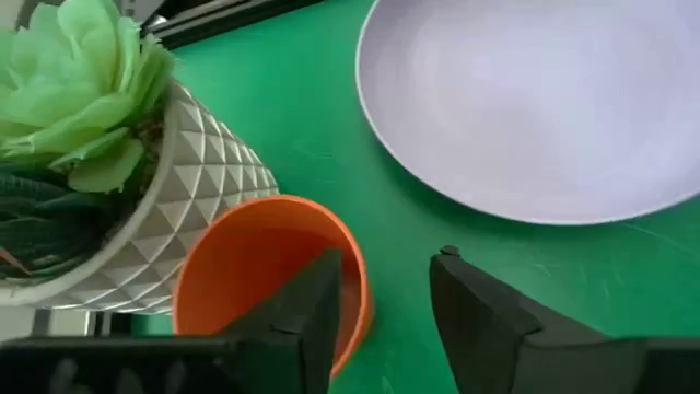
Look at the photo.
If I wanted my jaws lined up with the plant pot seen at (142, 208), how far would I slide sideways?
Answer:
For the plant pot seen at (142, 208): 9.5 cm left.
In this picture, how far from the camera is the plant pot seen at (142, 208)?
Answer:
Maybe 14.1 cm.
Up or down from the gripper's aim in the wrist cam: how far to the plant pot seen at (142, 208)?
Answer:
Move 0.4 cm up.
